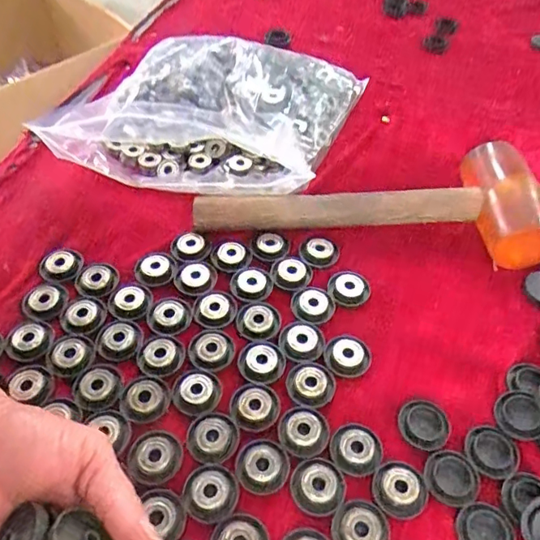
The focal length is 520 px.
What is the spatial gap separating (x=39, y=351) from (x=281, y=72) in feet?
1.146

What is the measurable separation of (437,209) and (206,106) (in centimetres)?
24.7

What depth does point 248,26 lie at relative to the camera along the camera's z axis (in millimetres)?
764

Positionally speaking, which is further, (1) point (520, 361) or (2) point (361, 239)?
(2) point (361, 239)

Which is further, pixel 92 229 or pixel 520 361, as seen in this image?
pixel 92 229

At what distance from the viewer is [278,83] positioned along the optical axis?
1.704 feet

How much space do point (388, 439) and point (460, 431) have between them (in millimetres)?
49

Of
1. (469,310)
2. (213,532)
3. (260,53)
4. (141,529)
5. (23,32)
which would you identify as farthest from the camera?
(23,32)

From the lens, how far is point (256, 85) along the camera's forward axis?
0.511 meters

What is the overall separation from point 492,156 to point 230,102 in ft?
0.819

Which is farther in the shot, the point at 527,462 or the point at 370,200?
the point at 370,200

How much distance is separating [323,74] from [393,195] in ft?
0.618

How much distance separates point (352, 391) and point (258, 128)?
0.852 ft

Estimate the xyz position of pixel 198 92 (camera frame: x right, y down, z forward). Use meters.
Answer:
(-0.072, -0.179, 0.523)

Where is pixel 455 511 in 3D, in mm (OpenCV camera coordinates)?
(111, 145, 312)

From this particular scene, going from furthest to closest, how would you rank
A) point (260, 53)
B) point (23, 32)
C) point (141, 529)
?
point (23, 32) > point (260, 53) > point (141, 529)

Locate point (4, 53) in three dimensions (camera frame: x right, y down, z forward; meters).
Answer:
(-0.828, -0.676, 1.623)

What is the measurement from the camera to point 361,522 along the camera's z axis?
0.991ft

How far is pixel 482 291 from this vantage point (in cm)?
42.0

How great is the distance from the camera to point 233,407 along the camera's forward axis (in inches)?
13.76

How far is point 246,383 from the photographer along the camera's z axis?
36.1 cm

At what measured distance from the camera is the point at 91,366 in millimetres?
365

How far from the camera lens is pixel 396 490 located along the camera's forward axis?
1.036 ft
